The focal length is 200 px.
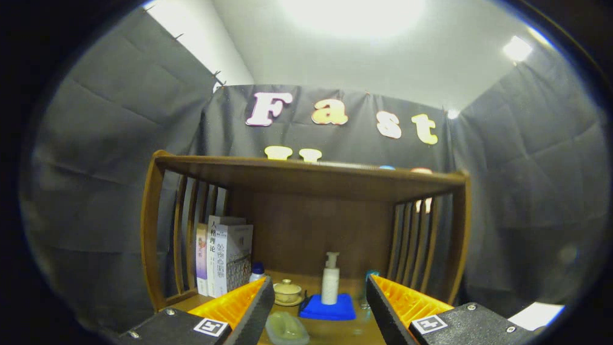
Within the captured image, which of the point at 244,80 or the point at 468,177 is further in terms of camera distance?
the point at 244,80

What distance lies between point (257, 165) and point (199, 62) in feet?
4.344

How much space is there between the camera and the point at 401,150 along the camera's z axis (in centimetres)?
102.7

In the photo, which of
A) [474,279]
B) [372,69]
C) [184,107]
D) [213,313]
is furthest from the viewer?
[372,69]

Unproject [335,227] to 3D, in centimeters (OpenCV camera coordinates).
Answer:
(8.6, 18.7, 56.8)

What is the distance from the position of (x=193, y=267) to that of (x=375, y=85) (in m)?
2.318

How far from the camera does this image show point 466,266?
68.1 cm

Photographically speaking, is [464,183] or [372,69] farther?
[372,69]

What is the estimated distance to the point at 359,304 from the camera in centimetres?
44.3

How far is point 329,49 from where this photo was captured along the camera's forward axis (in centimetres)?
161.2

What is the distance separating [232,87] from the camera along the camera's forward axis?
1174 mm

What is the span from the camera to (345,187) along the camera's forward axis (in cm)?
39.4

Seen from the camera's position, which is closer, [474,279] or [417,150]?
[474,279]

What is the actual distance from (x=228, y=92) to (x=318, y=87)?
58.6cm

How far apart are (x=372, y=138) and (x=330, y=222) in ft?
2.238

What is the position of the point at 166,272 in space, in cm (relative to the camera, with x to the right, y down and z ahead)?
(-72.4, 54.0, 68.8)

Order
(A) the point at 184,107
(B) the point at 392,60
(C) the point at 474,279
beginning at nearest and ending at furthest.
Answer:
1. (C) the point at 474,279
2. (A) the point at 184,107
3. (B) the point at 392,60

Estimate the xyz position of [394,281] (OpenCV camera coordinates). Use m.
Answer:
(0.237, 0.330, 0.418)

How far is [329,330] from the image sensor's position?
0.988ft

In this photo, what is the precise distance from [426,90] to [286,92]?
63.95 inches

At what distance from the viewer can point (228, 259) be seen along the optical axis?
0.411 m

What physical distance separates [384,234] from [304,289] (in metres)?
0.319

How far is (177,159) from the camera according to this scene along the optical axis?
1.008ft
